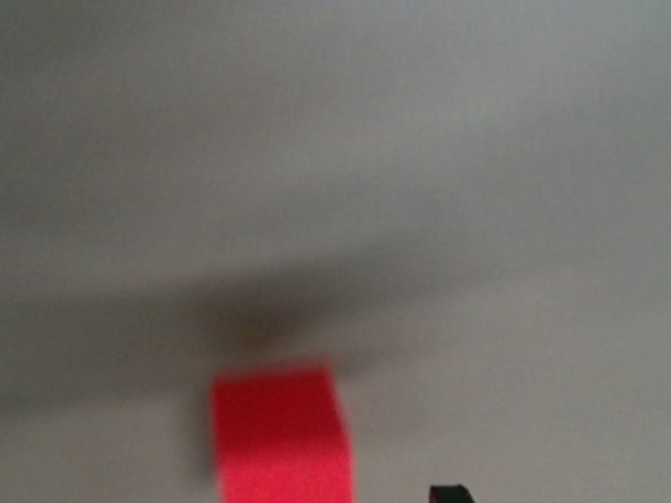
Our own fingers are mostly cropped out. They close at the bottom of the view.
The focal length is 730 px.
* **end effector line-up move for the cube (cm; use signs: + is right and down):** [+1.5, -0.6]
